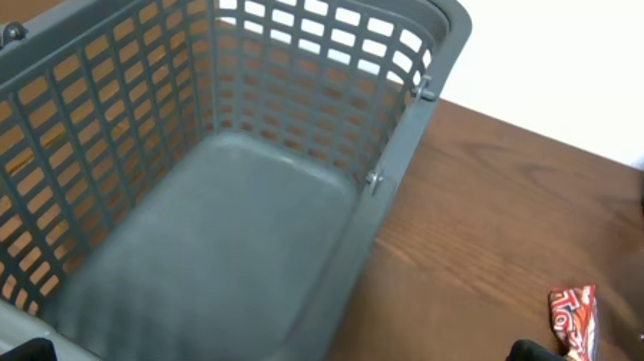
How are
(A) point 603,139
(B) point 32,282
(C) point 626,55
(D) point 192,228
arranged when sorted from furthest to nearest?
(A) point 603,139, (C) point 626,55, (D) point 192,228, (B) point 32,282

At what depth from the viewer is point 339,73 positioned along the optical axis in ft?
1.760

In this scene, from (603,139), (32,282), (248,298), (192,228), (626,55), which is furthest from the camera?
(603,139)

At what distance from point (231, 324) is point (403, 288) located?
201 millimetres

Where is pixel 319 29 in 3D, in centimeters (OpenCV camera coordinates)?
(-0.5, -16.5, 52.0)

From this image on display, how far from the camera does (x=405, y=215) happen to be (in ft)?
2.016

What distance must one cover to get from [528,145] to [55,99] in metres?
0.654

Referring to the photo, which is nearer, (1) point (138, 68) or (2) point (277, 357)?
(2) point (277, 357)

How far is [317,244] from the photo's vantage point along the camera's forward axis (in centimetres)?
54.3

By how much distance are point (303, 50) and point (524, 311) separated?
0.384 meters

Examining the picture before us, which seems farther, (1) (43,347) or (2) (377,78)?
(2) (377,78)

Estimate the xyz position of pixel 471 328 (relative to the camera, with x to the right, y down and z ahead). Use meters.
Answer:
(0.161, 0.162, 0.517)

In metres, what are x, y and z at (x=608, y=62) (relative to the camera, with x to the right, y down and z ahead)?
(0.383, -0.159, 0.670)

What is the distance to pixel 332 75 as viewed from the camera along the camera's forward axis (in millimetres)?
538

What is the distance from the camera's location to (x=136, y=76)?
0.466 meters

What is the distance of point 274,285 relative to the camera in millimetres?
498

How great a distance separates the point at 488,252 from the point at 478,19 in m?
0.343

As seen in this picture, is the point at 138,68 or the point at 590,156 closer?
the point at 138,68

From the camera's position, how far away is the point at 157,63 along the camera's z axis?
0.486m

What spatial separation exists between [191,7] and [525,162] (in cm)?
51.6

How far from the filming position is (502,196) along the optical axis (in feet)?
2.173

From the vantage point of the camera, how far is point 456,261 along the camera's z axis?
0.576m

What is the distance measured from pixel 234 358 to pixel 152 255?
0.487 feet
